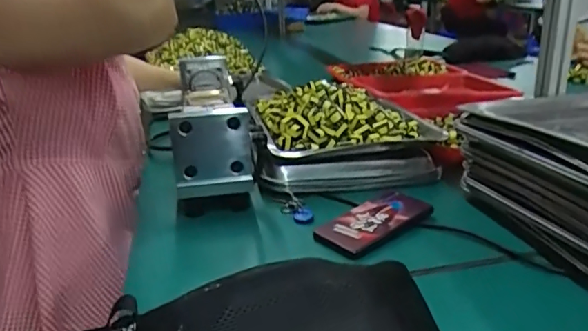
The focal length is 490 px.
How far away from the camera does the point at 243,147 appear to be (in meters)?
0.690

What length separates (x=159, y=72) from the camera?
4.358ft

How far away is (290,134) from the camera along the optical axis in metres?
0.801

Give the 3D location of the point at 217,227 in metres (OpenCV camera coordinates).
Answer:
(-0.104, 0.084, 0.673)

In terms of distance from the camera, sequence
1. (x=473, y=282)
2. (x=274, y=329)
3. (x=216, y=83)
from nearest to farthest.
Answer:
(x=274, y=329) < (x=473, y=282) < (x=216, y=83)

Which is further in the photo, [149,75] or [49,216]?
[149,75]

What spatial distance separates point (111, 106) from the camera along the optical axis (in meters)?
0.767

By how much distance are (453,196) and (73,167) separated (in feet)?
1.867

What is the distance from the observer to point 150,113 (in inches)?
48.68

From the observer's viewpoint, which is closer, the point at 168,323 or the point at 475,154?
the point at 168,323

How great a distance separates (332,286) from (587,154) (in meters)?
0.271

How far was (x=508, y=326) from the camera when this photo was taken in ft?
1.733

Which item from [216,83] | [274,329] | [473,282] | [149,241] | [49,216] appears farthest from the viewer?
[216,83]

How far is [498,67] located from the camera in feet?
6.065

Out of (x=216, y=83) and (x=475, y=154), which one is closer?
(x=475, y=154)

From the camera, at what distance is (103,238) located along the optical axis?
75.2cm

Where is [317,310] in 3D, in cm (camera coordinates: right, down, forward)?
(1.8, 11.2, 38.0)

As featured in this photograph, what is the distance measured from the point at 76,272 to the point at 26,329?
0.353 feet

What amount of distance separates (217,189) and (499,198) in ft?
1.241

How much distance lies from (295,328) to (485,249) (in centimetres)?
30.7

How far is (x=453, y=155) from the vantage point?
769 mm

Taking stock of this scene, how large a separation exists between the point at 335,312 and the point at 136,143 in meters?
0.610

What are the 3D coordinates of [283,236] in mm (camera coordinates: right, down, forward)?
(-13, 91, 638)
